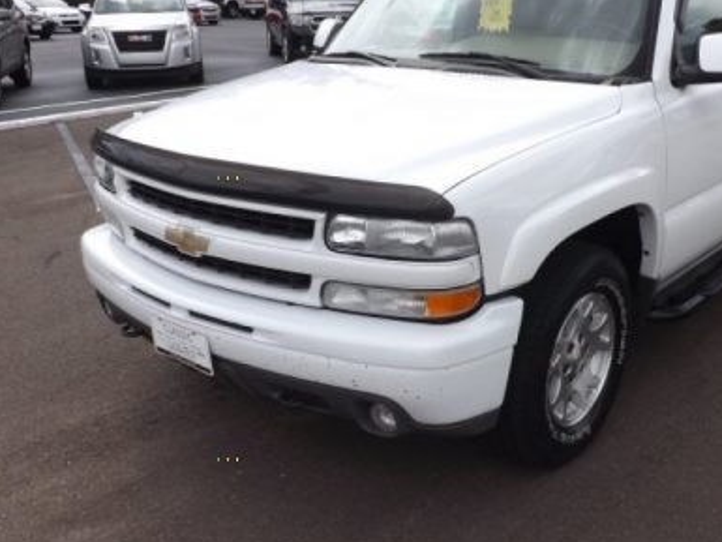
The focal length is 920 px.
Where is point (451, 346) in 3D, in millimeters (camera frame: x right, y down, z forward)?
(259, 215, 2623)

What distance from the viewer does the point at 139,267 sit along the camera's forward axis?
3.33 metres

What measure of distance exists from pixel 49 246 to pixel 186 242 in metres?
3.58

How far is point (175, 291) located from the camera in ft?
10.2

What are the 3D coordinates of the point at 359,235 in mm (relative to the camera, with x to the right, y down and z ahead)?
(-4, -103, 2654)

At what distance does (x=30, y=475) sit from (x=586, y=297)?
208 cm

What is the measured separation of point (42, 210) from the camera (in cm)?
728

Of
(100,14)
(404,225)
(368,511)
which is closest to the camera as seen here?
(404,225)

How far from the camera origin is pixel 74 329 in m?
4.80

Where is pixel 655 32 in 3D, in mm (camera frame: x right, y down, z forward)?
(1144, -927, 3469)

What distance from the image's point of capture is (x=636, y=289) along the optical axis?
3.58 metres

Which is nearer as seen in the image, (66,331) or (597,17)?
(597,17)

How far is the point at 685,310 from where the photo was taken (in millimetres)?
3746

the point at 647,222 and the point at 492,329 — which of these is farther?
the point at 647,222

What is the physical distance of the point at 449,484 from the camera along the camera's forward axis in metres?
3.23

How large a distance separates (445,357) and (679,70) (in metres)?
1.66

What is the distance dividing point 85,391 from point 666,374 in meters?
2.55

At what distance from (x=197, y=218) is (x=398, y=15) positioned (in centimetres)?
172

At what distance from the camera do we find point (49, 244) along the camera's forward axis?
20.8ft

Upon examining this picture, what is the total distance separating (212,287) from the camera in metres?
3.04

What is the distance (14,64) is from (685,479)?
13509 mm

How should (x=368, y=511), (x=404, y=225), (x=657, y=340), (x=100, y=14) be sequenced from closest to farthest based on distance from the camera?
(x=404, y=225) → (x=368, y=511) → (x=657, y=340) → (x=100, y=14)
